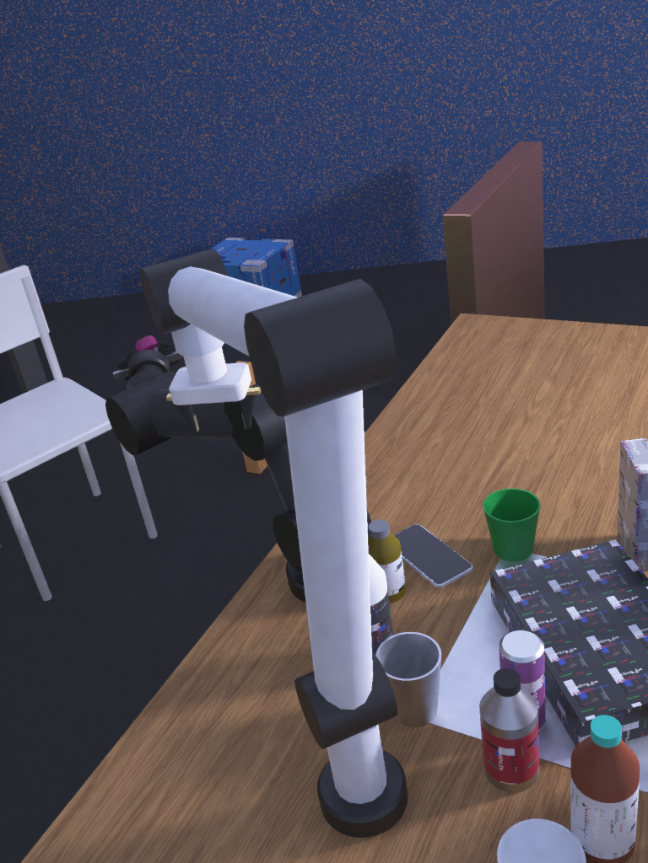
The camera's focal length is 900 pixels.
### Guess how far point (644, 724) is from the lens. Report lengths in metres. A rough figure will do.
1.1

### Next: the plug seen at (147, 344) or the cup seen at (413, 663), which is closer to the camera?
cup

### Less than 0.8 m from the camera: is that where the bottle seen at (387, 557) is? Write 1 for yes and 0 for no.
0

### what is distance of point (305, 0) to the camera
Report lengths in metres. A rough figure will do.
4.0

